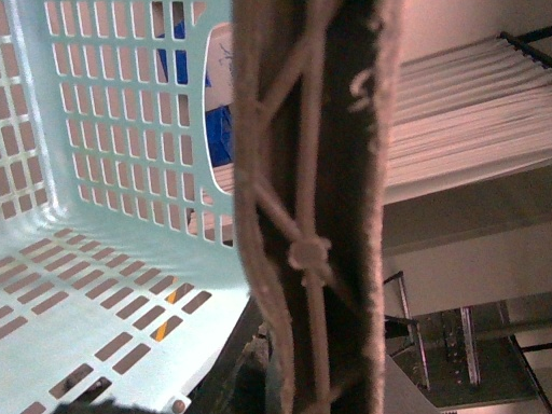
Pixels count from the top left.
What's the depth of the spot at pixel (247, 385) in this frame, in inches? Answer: 3.0 in
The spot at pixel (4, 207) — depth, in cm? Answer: 32.2 cm
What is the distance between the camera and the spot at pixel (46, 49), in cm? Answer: 30.4 cm
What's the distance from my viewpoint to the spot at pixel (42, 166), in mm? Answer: 334 mm
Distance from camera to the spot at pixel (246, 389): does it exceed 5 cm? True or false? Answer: true
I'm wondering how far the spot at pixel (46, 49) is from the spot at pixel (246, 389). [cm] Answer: 31.7 cm
